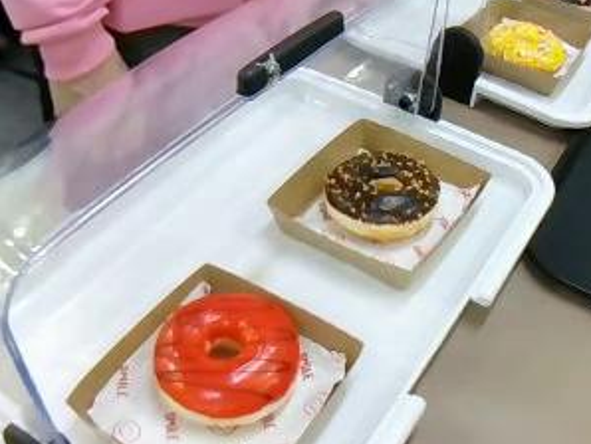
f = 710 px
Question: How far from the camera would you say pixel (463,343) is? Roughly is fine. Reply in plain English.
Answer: Seen from the camera, pixel (463,343) lies at a depth of 49 cm.

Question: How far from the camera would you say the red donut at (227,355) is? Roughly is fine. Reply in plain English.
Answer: Seen from the camera, the red donut at (227,355) lies at a depth of 44 cm.

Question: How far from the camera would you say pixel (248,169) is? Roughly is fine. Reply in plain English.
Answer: Seen from the camera, pixel (248,169) lies at a depth of 62 cm.

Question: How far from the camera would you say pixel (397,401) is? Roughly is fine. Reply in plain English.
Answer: Seen from the camera, pixel (397,401) lies at a depth of 43 cm.

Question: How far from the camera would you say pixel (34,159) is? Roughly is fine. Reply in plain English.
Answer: Seen from the camera, pixel (34,159) lies at a depth of 34 cm.

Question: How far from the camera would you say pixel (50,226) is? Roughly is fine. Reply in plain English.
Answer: Seen from the camera, pixel (50,226) lies at a depth of 32 cm.

